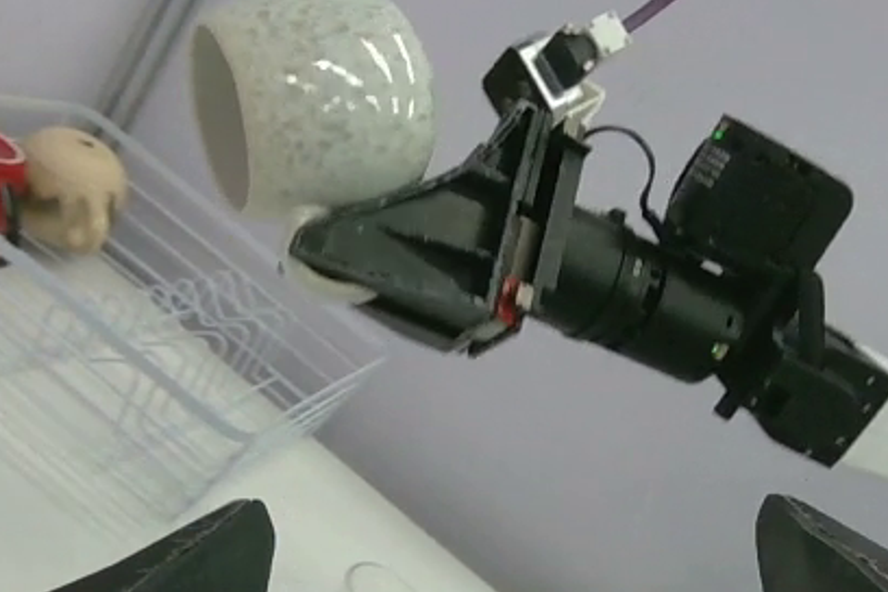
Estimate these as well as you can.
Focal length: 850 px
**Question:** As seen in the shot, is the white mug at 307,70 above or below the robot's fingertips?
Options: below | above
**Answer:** above

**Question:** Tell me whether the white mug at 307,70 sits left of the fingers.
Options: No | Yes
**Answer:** Yes

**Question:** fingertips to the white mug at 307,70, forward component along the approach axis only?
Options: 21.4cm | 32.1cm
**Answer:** 21.4cm

